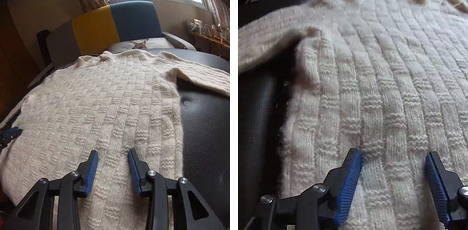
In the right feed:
What is the distance between the camera and the cream sweater near (x=407, y=77) (cm)? A rough figure will do. Answer: 16 centimetres.
What is the distance between the camera and point (x=338, y=6) (cm)? A rough figure will do. Answer: 24 centimetres.
What is the distance between the camera and point (x=309, y=131) (cm)? A rough figure will do. Answer: 13 centimetres.
What is the distance between the camera and point (x=442, y=39) (cm)? A rough figure will do. Answer: 21 centimetres.
What is the distance between the camera and point (x=258, y=65) (cm)? A rough figure will do. Answer: 18 centimetres.
